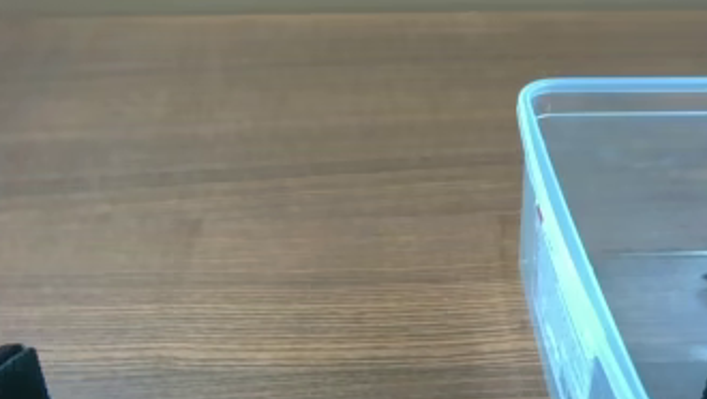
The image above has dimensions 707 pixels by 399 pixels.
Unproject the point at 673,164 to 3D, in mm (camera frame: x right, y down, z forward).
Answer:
(150, -16, 319)

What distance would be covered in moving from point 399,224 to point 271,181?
0.085 meters

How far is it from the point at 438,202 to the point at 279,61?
20.8 cm

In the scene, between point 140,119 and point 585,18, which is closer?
point 140,119

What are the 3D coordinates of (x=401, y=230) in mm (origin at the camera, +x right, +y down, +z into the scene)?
(26, 16, 378)

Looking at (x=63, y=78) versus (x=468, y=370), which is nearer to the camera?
(x=468, y=370)

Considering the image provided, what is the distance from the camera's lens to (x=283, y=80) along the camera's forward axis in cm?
51.2

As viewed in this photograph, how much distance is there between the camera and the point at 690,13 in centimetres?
59.4

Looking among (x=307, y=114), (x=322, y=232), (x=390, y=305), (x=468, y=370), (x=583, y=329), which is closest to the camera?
(x=583, y=329)

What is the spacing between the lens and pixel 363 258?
36.2 centimetres

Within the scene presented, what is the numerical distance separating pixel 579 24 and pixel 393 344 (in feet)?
1.259

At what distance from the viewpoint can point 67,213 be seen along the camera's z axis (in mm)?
397

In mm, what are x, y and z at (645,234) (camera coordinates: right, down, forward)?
(146, 18, 345)

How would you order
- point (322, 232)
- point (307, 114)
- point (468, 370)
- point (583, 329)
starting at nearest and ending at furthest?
point (583, 329) < point (468, 370) < point (322, 232) < point (307, 114)

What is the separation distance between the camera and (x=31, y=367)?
0.097 meters

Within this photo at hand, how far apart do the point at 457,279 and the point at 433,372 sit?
0.187 ft

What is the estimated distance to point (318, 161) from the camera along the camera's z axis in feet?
1.414

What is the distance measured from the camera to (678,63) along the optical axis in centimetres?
52.1

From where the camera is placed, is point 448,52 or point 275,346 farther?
point 448,52

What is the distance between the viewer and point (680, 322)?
12.64 inches

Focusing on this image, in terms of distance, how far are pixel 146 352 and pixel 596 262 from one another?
0.219 metres

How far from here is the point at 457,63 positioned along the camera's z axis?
1.733ft

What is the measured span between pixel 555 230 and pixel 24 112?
399 millimetres
